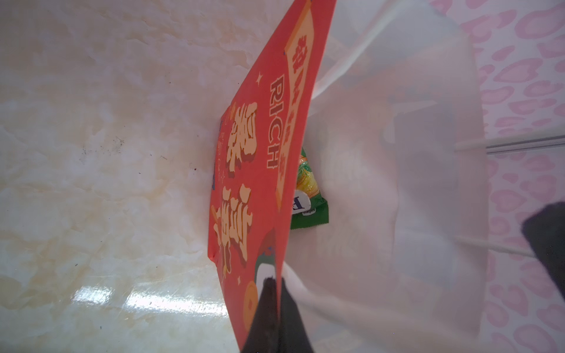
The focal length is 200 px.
Which is closer: the surface at (155,252), the surface at (261,97)? the surface at (261,97)
Work out how far the surface at (155,252) is from the surface at (134,333). Give it in cm. 9.7 cm
Identify the one closer to the camera: the surface at (241,63) or the surface at (87,287). the surface at (87,287)
need distance the surface at (87,287) to the surface at (261,97)
Give it in cm. 30.2 cm
